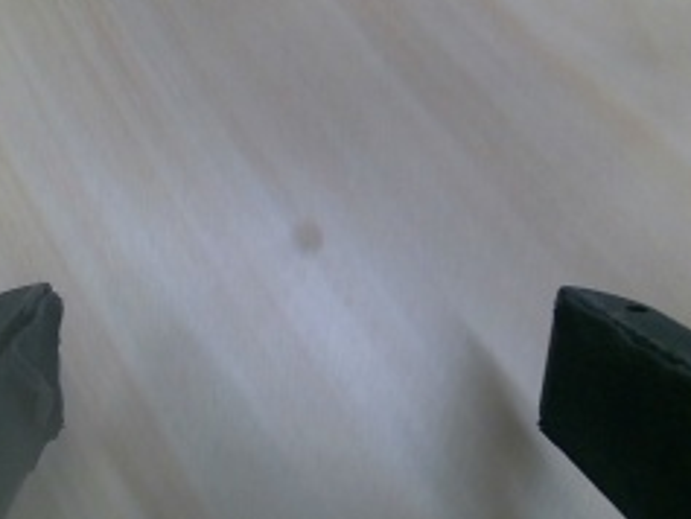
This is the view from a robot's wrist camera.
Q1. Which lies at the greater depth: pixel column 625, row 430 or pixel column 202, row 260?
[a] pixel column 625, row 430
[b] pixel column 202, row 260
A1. b

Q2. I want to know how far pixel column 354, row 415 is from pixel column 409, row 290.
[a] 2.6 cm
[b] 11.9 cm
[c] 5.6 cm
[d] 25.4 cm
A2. a

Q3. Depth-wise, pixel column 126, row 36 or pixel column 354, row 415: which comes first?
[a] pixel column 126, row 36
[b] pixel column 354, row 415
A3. b

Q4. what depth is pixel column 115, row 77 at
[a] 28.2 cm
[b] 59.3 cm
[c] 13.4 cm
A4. c

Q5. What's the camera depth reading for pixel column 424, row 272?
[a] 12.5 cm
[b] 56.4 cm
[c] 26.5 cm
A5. a

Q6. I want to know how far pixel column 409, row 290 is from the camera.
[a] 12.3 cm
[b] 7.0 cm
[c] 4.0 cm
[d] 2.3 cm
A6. a

